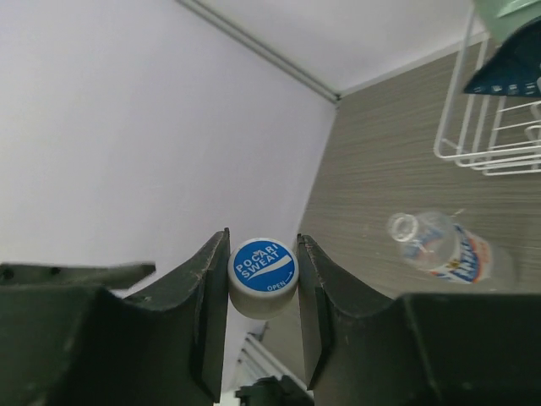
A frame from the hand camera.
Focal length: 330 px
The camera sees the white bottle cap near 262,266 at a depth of 12.9cm.
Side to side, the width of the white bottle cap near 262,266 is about 2.6cm.
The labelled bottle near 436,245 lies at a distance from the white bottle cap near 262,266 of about 28.5cm.
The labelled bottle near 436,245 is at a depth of 35.0cm.
